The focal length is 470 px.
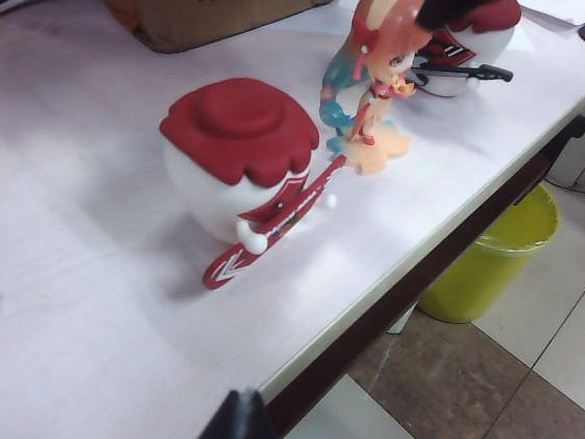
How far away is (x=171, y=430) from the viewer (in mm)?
171

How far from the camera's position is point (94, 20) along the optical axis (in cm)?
36.6

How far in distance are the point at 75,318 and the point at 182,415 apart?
0.064 m

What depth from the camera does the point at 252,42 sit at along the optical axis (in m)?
0.364

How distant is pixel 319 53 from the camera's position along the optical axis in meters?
0.361

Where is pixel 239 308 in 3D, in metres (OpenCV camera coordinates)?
(-0.023, 0.039, 0.207)

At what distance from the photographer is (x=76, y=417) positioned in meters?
0.172

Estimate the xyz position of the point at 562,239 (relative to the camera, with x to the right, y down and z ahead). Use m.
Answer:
(0.653, 0.049, 1.143)

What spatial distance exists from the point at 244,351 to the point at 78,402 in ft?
0.210

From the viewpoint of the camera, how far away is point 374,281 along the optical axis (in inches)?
8.72

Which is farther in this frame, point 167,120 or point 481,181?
point 481,181

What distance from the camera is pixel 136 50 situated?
1.122 feet

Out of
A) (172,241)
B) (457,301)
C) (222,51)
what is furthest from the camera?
(457,301)

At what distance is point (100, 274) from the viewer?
0.701 feet

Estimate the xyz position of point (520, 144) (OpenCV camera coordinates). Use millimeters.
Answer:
(146, -48, 303)

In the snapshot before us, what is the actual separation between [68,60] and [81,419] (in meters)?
0.252

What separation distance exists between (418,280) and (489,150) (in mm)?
104

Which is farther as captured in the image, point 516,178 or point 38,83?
point 516,178

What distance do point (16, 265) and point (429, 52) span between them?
26.6cm

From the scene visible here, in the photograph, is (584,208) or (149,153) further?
(584,208)

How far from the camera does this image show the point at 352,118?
255 mm

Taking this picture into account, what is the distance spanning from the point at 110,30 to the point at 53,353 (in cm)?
26.3

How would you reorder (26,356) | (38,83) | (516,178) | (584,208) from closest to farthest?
1. (26,356)
2. (38,83)
3. (516,178)
4. (584,208)
